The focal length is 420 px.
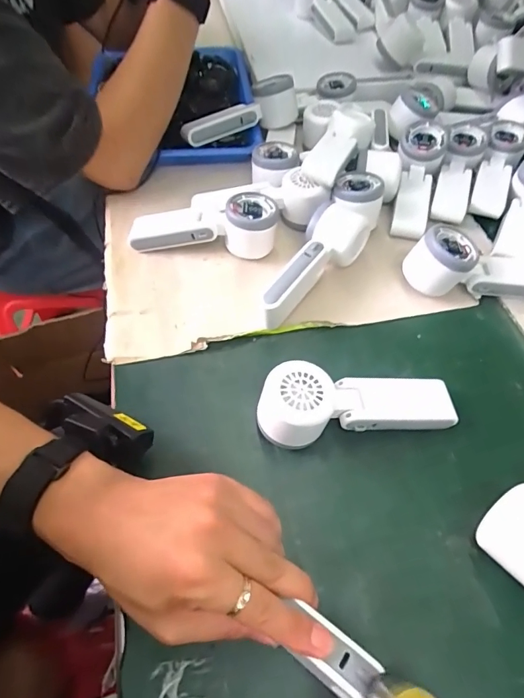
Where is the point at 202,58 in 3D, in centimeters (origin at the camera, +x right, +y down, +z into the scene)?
(-10.5, -51.1, 74.4)

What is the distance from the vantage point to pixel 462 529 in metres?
0.323

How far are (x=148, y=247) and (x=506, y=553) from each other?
445 millimetres

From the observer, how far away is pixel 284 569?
25.7 cm

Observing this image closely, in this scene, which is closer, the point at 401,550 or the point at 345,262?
the point at 401,550

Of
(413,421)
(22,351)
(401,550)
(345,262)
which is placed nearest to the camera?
(401,550)

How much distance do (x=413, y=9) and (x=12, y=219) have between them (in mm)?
795

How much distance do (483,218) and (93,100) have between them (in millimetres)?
491

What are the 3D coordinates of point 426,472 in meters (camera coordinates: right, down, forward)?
(0.136, 0.103, 0.351)

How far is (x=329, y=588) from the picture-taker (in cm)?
30.1

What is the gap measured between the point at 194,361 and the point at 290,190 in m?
0.237

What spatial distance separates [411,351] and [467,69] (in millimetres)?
555

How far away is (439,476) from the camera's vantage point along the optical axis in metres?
0.349

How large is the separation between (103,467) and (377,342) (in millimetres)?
279

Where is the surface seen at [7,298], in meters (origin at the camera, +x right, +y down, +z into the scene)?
(-0.518, -0.103, 0.861)

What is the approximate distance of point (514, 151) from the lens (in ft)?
1.873

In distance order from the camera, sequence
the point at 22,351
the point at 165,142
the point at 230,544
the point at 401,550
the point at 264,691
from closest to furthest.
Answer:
the point at 230,544
the point at 264,691
the point at 401,550
the point at 165,142
the point at 22,351

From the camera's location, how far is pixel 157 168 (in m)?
0.587

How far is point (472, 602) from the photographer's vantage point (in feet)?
0.977

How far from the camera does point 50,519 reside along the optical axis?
0.253 m

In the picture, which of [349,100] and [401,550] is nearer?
[401,550]

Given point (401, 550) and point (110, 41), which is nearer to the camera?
point (401, 550)

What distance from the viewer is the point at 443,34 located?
77.4 centimetres
